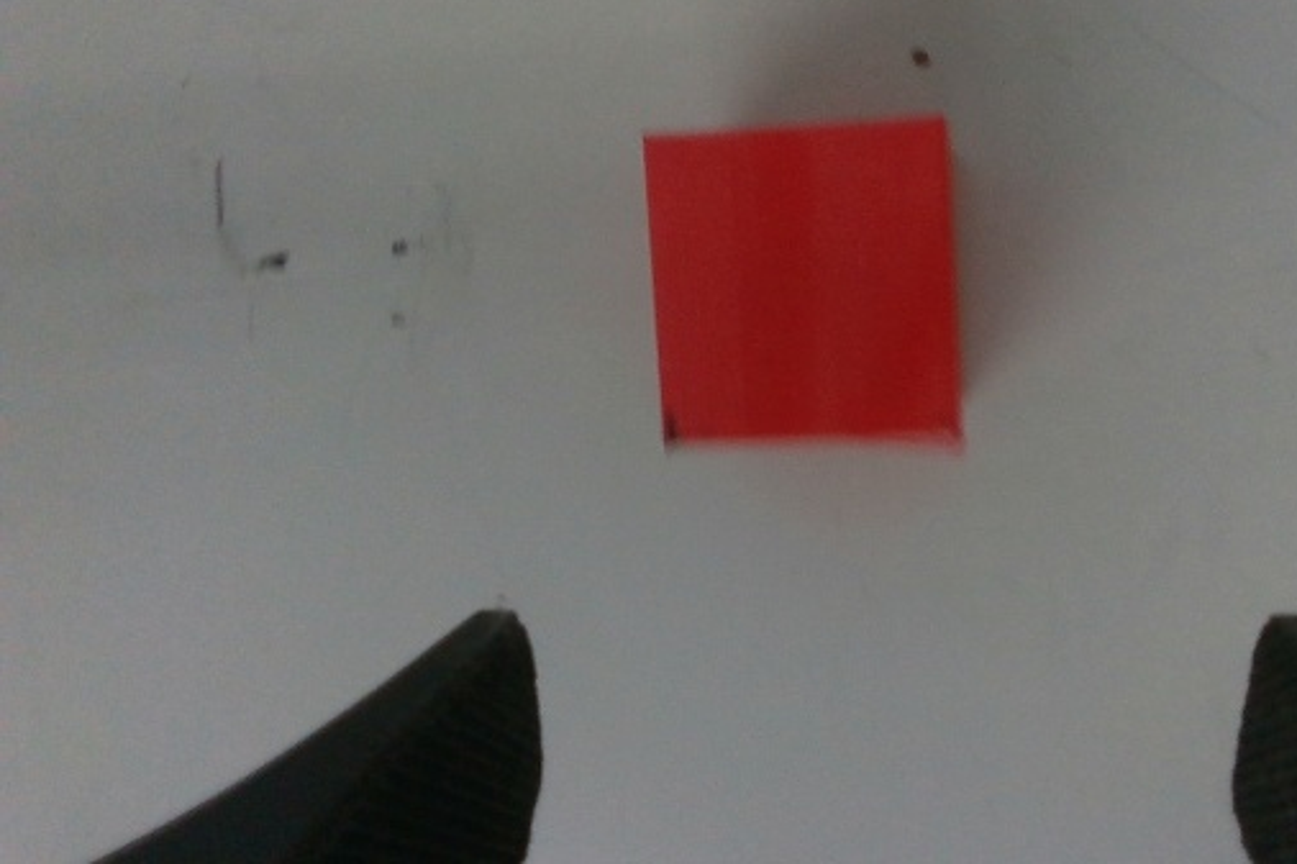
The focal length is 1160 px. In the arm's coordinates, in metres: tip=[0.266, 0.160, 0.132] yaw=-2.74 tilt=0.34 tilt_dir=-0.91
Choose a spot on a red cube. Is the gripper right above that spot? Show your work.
Red cube: at (803, 283)
Spot straight below the gripper: (904, 546)
Error right in the picture ≈ -0.014 m
Error up in the picture ≈ 0.051 m
Picture right, in the arm's axes = (cos(yaw), sin(yaw)) = (cos(-2.74), sin(-2.74)) = (-0.920, -0.391)
Picture up, in the arm's axes = (-sin(yaw), cos(yaw)) = (0.391, -0.920)
Move = error right · picture right + error up · picture up = -0.014 · (-0.920, -0.391) + 0.051 · (0.391, -0.920) = (0.033, -0.041) m
New position = tip + move = (0.266, 0.160) + (0.033, -0.041) = (0.299, 0.119) m
Distance to move = √(0.033² + (-0.041)²) = 0.053 m
Lined up (within 0.02 m)? 0.053 ≥ 0.02, so no
